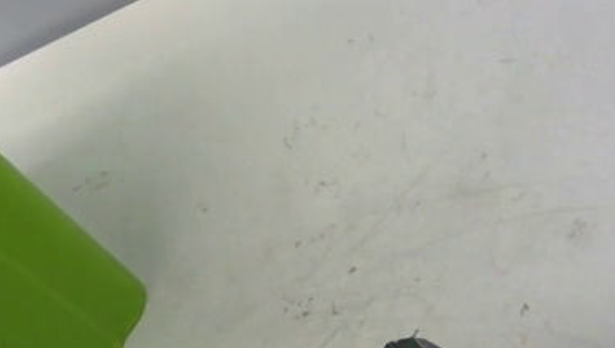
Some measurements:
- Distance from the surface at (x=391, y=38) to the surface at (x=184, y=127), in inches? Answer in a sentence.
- A straight line from the surface at (x=184, y=127) to the surface at (x=391, y=38) would be 6.9 inches long.
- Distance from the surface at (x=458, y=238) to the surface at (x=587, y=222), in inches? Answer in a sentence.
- A straight line from the surface at (x=587, y=222) to the surface at (x=458, y=238) would be 2.8 inches long.
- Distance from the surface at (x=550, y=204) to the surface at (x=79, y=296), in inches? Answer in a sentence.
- A straight line from the surface at (x=79, y=296) to the surface at (x=550, y=204) would be 11.6 inches long.
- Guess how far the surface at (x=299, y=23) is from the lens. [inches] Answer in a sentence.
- Seen from the camera, the surface at (x=299, y=23) lies at a depth of 23.9 inches.
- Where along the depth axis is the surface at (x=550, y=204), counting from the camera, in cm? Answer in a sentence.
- The z-distance from the camera to the surface at (x=550, y=204) is 44.8 centimetres.
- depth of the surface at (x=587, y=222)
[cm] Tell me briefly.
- The depth of the surface at (x=587, y=222) is 43.4 centimetres.
